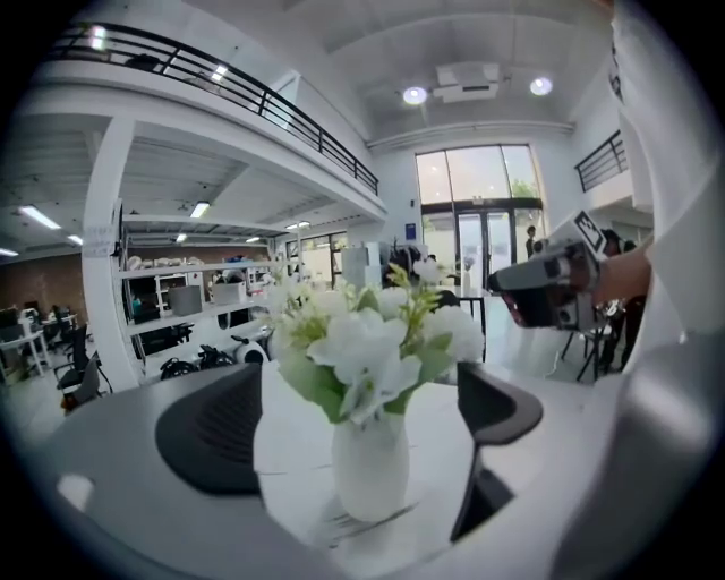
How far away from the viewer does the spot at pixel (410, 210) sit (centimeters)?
457.3 centimeters
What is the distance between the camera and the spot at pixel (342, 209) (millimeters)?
4388 millimeters
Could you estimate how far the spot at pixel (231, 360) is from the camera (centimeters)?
117.4 centimeters
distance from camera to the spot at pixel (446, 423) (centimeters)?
27.1 centimeters
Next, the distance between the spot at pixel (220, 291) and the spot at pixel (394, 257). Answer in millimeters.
3745 millimeters
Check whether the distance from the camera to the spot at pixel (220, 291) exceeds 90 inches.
no
